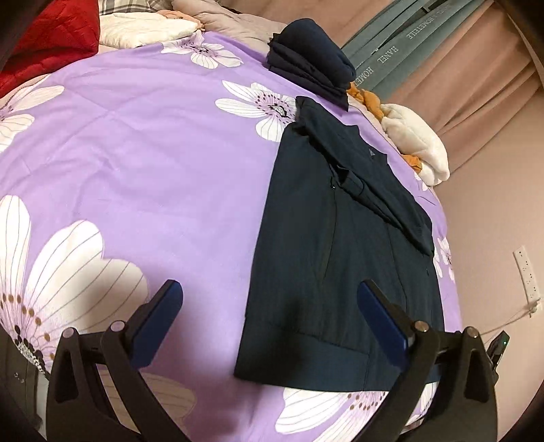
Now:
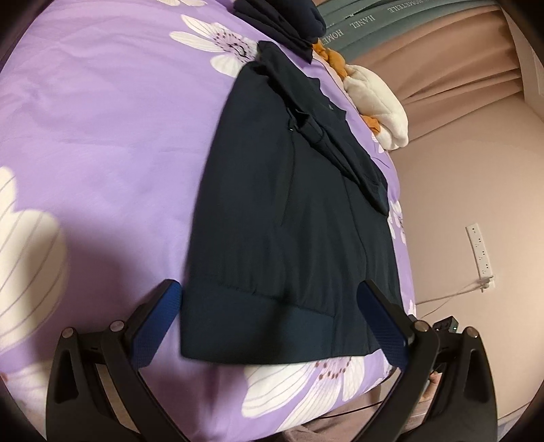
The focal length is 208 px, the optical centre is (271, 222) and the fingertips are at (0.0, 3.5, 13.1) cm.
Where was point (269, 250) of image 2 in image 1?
[312, 299]
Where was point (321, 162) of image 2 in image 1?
[363, 213]
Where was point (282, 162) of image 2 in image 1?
[326, 221]
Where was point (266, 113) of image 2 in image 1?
[309, 175]
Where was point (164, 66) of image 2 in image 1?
[215, 138]
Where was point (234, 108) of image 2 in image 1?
[280, 175]
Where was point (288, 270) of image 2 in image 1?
[328, 314]
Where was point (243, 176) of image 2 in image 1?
[291, 239]
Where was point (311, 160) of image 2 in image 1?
[353, 213]
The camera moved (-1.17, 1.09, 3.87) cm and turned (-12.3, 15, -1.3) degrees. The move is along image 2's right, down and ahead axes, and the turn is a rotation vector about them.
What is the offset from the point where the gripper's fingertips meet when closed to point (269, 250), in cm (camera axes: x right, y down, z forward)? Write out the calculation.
Same point in image 1: (312, 299)
Lens distortion: too large to triangulate
Depth by eye ≈ 17.5 cm
Right of the camera = (x − centre x) × depth ÷ focal length = (269 − 271) × 17.5 ÷ 208 = -0.2 cm
Down from the camera = (y − centre y) × depth ÷ focal length = (250 − 222) × 17.5 ÷ 208 = 2.4 cm
From the fingertips = (right, down, depth) − fingertips = (-0.2, 2.4, 17.5) − (0.0, 3.5, 13.1) = (-0.2, -1.1, 4.4) cm
Would closing now pinch that exact spot? no
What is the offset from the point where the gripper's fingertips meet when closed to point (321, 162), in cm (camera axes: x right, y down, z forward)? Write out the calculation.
Same point in image 1: (363, 213)
Lens distortion: too large to triangulate
Depth by eye ≈ 34.3 cm
Right of the camera ≈ 8.6 cm
Down from the camera ≈ -10.3 cm
From the fingertips = (right, down, depth) − fingertips = (8.6, -10.3, 34.3) − (0.0, 3.5, 13.1) = (8.6, -13.8, 21.2) cm
Would closing now pinch that exact spot? no
